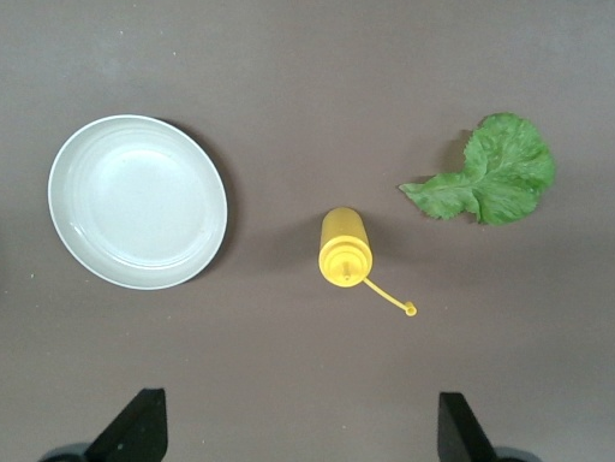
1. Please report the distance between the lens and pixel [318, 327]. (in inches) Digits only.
22.9
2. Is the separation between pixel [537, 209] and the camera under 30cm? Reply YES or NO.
NO
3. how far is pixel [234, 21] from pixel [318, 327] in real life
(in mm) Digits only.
365
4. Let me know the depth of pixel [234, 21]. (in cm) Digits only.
49.5
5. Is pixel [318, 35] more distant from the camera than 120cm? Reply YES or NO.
NO
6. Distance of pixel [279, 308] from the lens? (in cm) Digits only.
57.8
